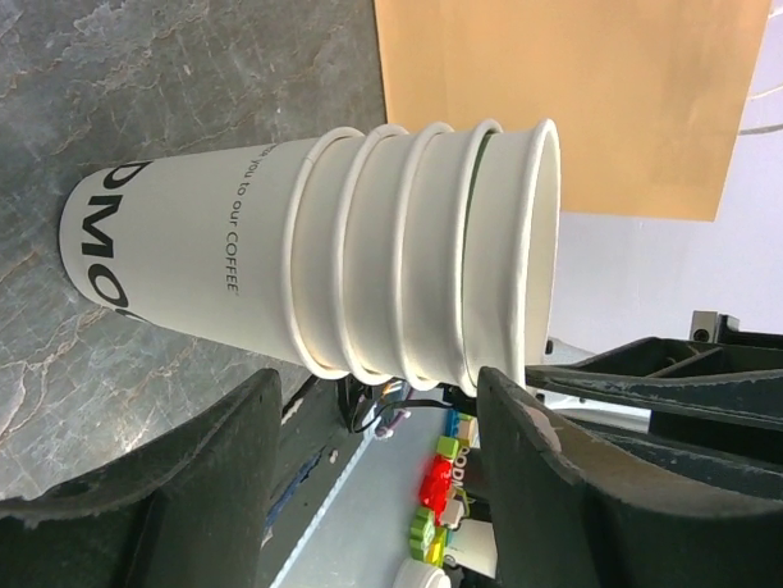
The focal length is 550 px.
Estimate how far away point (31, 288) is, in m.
0.21
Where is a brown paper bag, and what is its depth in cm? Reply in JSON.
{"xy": [628, 69], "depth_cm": 39.0}
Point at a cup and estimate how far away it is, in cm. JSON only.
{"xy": [177, 223], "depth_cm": 18.3}
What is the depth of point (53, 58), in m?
0.20
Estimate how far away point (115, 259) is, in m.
0.20
